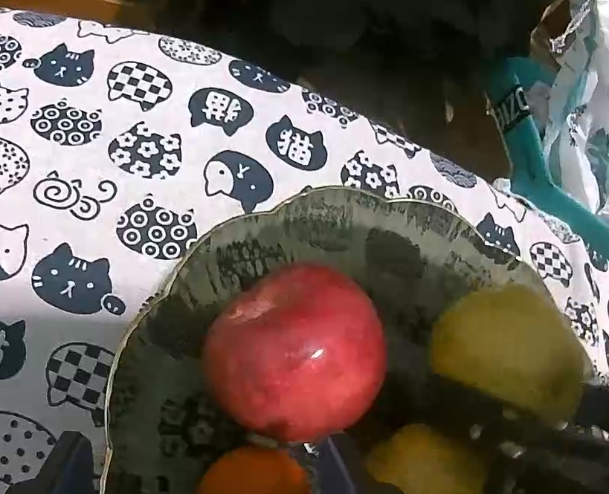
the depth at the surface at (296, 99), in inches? 11.2 in or so.
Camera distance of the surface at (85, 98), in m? Approximately 0.242 m.
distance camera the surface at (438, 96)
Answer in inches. Depth: 24.6 in.
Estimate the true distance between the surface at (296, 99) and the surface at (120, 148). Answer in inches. The distance is about 4.5 in.
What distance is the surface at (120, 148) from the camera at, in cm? It's roughly 23.5 cm from the lens.
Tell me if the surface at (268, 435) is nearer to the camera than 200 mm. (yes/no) yes
